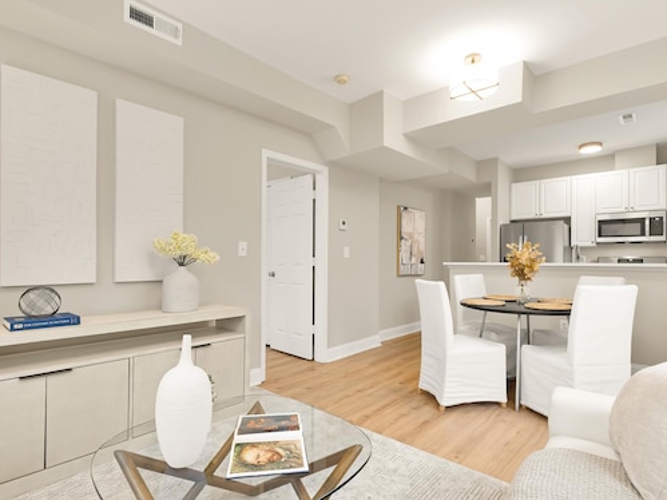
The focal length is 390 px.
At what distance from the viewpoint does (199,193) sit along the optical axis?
10.3ft

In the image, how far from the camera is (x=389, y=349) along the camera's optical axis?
15.8 feet

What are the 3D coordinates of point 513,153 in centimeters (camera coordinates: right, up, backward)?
(253, 136, -557)

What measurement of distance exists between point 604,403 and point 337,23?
8.57 feet

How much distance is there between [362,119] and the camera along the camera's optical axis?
3.89 meters

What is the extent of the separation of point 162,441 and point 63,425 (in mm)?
1085

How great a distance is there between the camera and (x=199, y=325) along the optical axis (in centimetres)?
302

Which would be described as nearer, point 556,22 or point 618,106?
point 556,22

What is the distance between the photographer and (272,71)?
3.23 metres

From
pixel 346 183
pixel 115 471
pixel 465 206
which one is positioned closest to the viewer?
pixel 115 471

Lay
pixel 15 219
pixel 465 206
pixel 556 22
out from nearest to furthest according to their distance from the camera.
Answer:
pixel 15 219 < pixel 556 22 < pixel 465 206

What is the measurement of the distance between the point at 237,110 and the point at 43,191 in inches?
64.5

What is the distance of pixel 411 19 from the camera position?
8.61ft

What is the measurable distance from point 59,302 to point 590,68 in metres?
3.99

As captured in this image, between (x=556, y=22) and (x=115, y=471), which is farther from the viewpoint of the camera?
(x=556, y=22)

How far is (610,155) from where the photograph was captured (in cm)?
560

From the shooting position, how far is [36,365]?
195cm

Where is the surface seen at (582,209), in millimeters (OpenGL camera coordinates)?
(3456, 566, -5503)

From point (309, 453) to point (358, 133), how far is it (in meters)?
3.15

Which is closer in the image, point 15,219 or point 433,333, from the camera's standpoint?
point 15,219

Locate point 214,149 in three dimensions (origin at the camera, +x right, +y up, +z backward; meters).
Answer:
(-0.98, 0.83, -3.25)

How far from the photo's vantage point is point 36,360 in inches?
80.1

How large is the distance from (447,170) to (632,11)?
8.45 feet
